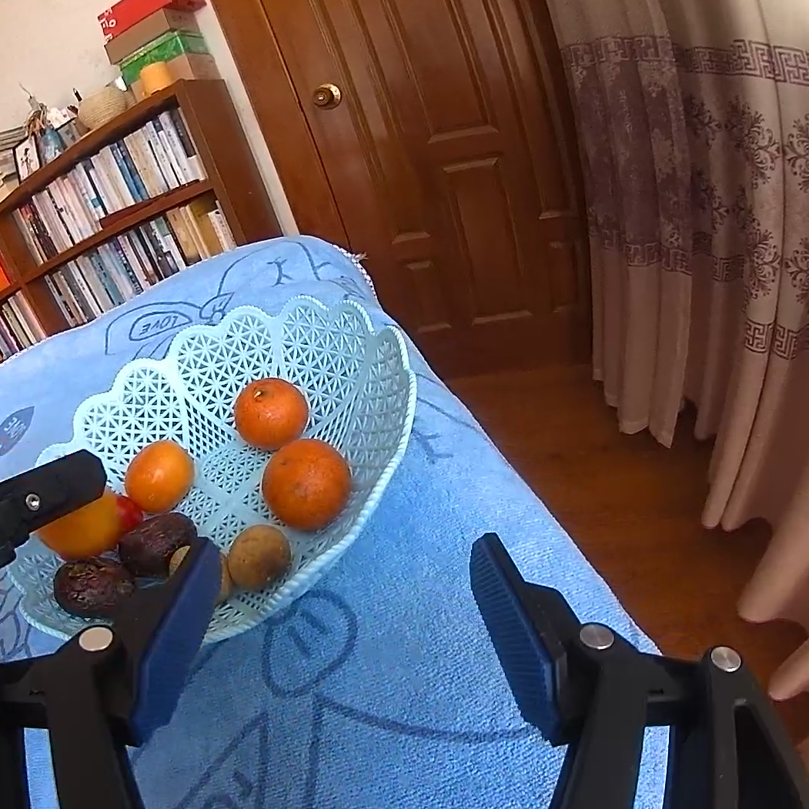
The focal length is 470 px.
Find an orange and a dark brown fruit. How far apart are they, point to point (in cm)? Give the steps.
Orange: pixel (305, 484), depth ≈ 18.7 cm
Dark brown fruit: pixel (91, 588), depth ≈ 16.2 cm
Difference in the image plane ≈ 9.6 cm
Depth difference = 18.7 - 16.2 = 2.5 cm
Straight-line distance = √(difference in the image plane² + depth difference²) = √(9.6² + 2.5²) = 9.9 cm
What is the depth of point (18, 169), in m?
1.019
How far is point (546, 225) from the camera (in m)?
1.130
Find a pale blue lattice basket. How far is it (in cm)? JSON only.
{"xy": [352, 373], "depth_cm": 24.0}
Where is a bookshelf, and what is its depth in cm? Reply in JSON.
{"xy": [206, 109], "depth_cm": 93.1}
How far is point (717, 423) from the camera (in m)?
0.824
